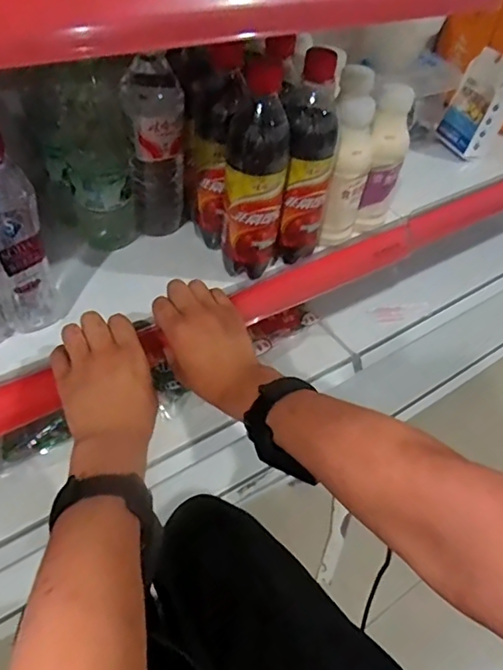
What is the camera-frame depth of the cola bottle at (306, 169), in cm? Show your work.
Edge pixels: (315, 47), (304, 258)
Real size across the line of sight ≈ 22.8 cm
Apparent size = sqrt((315 - 304)^2 + (258 - 47)^2) = 211 px
Focal length ≈ 520 px
Distance from the camera = focal length * real size / apparent size = 520 * 22.8 / 211 = 56.2 cm
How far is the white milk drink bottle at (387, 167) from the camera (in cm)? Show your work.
Edge pixels: (400, 83), (373, 229)
Real size across the line of sight ≈ 17.5 cm
Apparent size = sqrt((400 - 373)^2 + (229 - 83)^2) = 148 px
Distance from the camera = focal length * real size / apparent size = 520 * 17.5 / 148 = 61.5 cm
